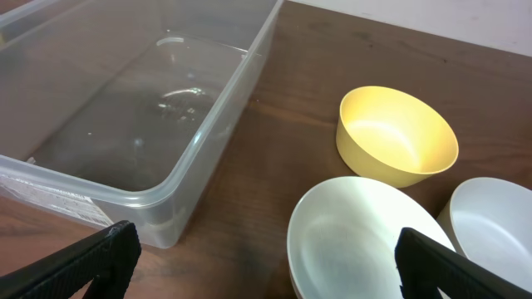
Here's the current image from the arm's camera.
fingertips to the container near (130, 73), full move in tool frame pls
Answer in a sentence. For the jaws to reach the container near (130, 73), they need to travel 6.5 inches to the left, 0.7 inches up and 10.4 inches forward.
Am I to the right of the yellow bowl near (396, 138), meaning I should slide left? no
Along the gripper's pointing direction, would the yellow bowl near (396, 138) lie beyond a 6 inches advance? yes
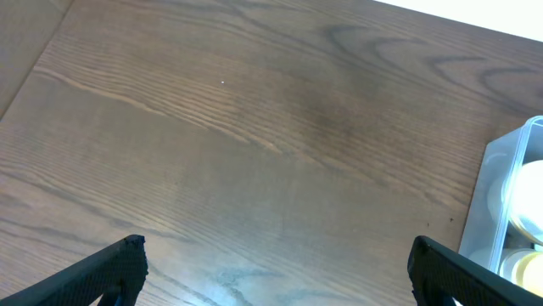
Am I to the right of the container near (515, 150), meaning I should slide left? no
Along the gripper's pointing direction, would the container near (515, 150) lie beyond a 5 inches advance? yes
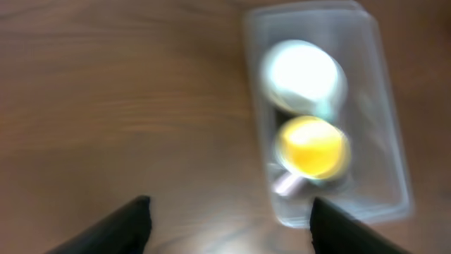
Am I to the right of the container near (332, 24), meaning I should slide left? no
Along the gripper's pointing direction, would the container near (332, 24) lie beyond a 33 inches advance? no
